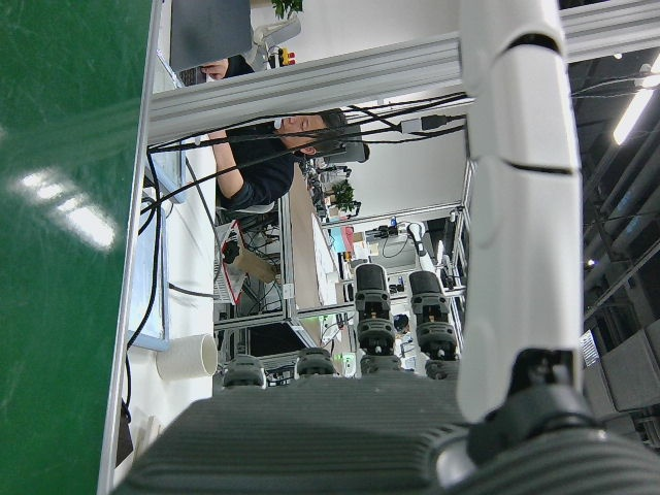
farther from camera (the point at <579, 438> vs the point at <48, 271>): The point at <48, 271>.
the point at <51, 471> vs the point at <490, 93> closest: The point at <490, 93>.
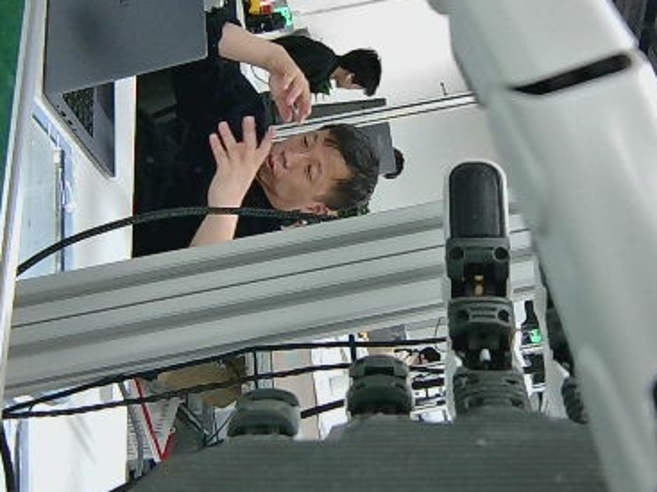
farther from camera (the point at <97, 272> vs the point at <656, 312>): The point at <97, 272>.
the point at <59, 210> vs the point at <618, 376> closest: The point at <618, 376>.
